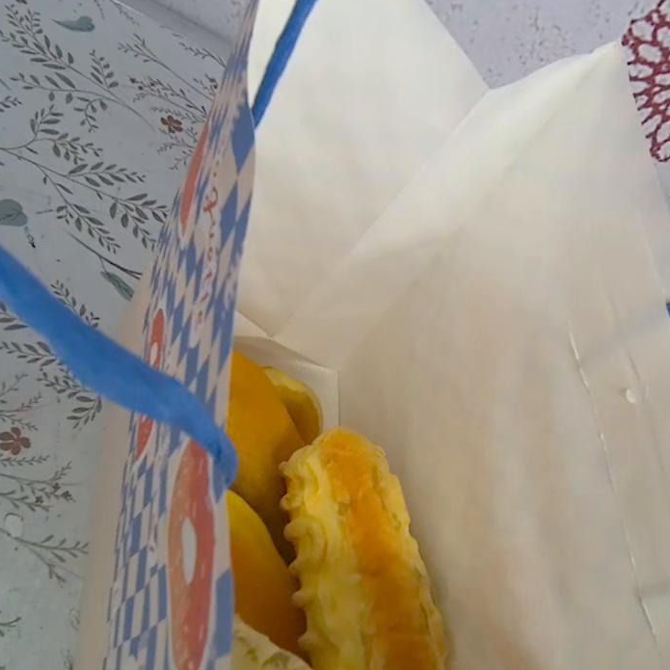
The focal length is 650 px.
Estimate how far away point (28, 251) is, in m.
0.391
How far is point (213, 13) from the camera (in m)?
0.544
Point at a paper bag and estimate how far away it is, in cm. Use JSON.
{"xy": [461, 268], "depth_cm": 29.3}
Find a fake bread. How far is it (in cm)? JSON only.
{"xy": [364, 598], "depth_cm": 28.0}
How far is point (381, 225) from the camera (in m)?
0.291
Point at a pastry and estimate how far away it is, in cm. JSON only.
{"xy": [268, 574], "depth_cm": 28.3}
